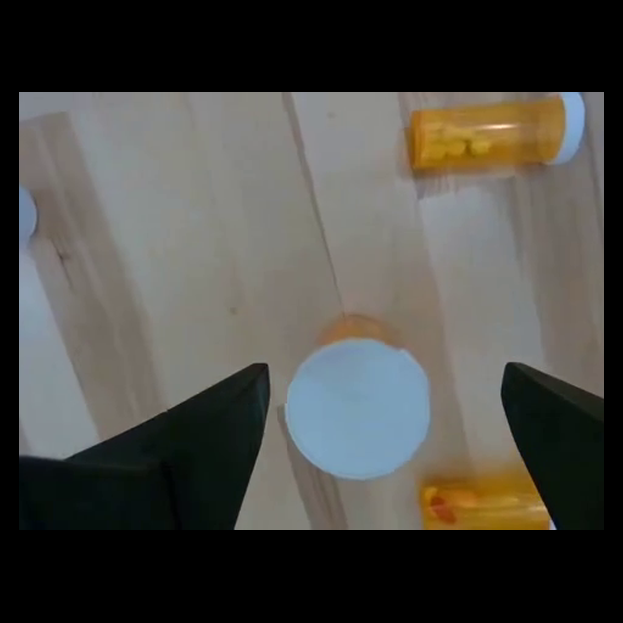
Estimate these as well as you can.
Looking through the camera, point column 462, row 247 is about one hundred seventy millimetres away.
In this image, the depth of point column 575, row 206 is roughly one hundred sixty-two millimetres.
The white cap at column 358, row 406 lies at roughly one hundred sixteen millimetres from the camera.
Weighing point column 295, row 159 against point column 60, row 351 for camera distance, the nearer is point column 295, row 159.
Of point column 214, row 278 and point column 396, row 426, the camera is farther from point column 214, row 278.
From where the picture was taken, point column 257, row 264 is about one hundred eighty-one millimetres away.
